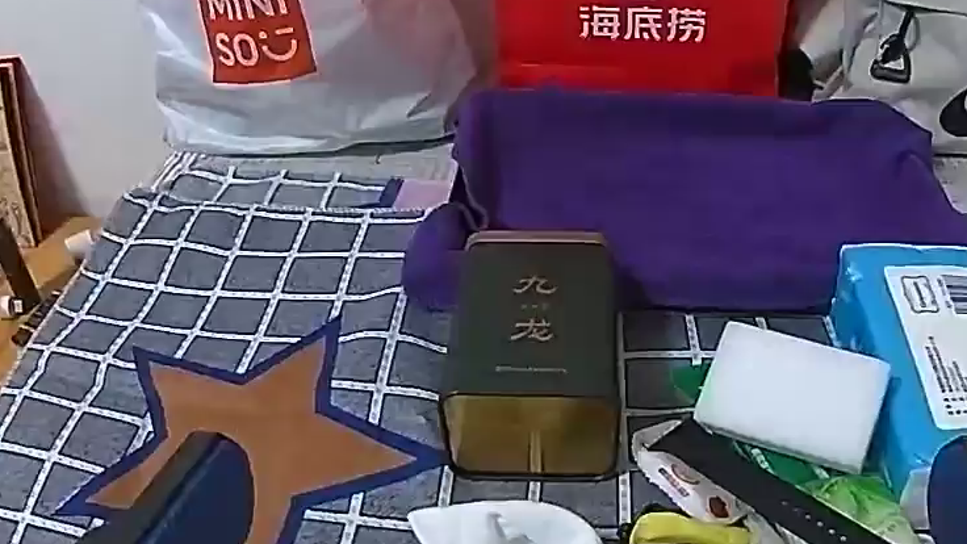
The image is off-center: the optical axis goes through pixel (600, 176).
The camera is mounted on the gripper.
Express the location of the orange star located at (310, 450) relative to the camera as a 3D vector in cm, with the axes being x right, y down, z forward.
(-14.3, 12.1, 38.1)
